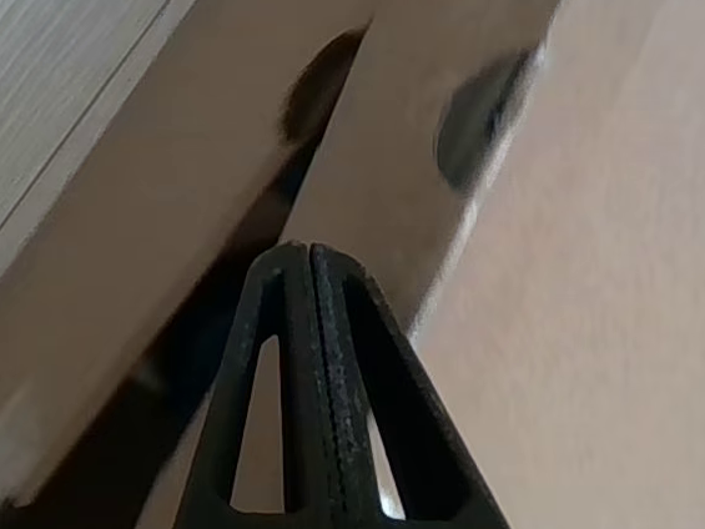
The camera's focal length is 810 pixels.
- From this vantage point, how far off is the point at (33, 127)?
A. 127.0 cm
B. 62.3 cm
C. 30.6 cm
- C. 30.6 cm
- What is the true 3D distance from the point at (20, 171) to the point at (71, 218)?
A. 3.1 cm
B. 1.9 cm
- A. 3.1 cm
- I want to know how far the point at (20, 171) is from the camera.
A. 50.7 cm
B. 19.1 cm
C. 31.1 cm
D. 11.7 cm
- C. 31.1 cm
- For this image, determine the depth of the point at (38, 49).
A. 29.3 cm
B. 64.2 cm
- A. 29.3 cm
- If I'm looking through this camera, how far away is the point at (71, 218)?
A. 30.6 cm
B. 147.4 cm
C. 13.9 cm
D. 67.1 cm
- A. 30.6 cm
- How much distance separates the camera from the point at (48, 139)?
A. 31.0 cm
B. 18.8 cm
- A. 31.0 cm
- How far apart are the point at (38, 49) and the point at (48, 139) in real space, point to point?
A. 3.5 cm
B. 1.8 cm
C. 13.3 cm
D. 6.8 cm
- A. 3.5 cm
